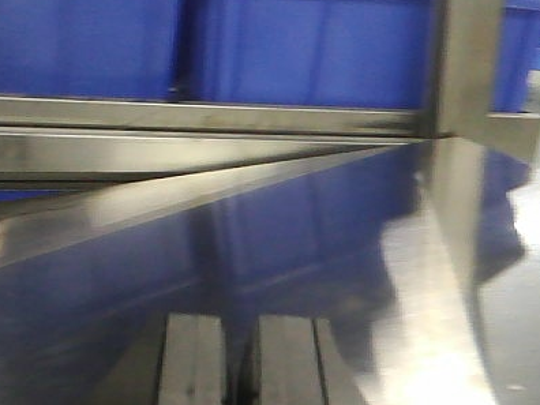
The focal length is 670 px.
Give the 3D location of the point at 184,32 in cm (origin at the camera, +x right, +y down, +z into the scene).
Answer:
(-10.1, -20.3, 79.9)

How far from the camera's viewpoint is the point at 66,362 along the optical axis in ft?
1.226

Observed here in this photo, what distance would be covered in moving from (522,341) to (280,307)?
0.144 m

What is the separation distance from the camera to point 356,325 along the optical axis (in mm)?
419

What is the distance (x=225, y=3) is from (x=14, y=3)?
0.225m

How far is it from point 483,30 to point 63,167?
48.5cm

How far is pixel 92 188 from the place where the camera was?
696 mm

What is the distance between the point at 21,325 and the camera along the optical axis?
41.1 centimetres

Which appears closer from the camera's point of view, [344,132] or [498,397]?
[498,397]

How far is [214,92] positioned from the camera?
2.524 feet

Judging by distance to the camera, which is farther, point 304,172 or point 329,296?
point 304,172

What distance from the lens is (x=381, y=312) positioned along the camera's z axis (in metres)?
0.435

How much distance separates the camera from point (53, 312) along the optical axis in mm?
428

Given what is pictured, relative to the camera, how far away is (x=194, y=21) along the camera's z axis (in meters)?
0.790

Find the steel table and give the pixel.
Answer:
(506, 368)

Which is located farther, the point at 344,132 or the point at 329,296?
the point at 344,132

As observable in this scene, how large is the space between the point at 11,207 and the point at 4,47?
7.61 inches

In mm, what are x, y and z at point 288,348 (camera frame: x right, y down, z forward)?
(3, 22, 100)
